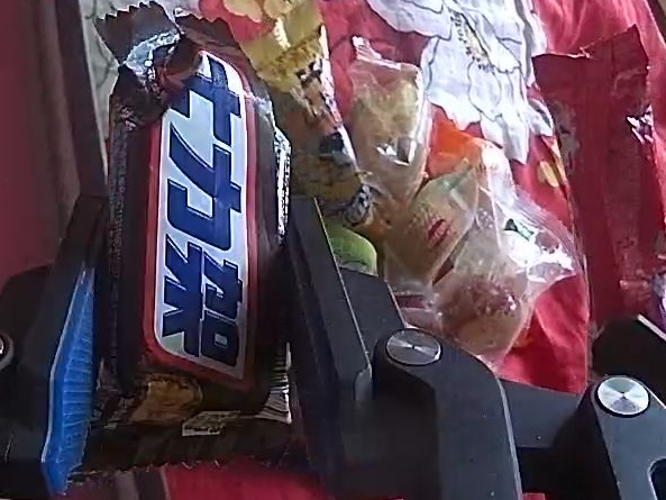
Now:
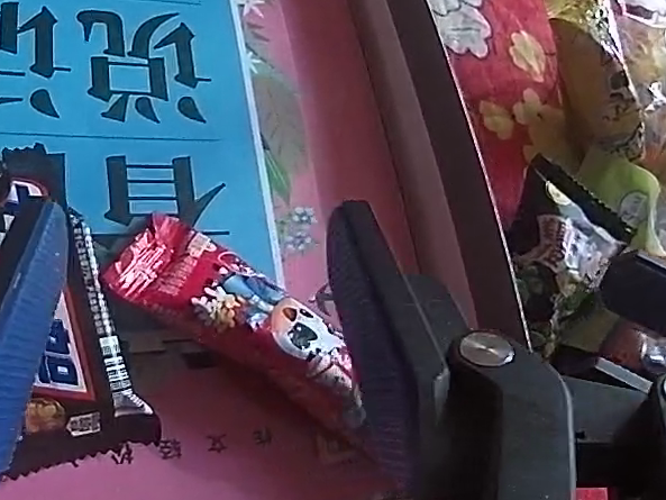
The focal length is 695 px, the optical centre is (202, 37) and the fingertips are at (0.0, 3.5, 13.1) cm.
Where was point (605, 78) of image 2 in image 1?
[313, 140]
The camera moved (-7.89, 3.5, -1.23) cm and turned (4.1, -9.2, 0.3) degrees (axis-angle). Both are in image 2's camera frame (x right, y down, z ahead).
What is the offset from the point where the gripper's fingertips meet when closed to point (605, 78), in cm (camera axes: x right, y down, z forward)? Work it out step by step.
Same point in image 1: (313, 140)
Lens distortion: too large to triangulate
Depth ~ 23.1 cm
Right of the camera ~ 15.3 cm
Down from the camera ~ 1.5 cm
From the fingertips = (right, down, depth) - fingertips = (15.3, 1.5, 23.1) - (0.0, 3.5, 13.1) = (15.3, -2.0, 10.0) cm
Between the fingers? no
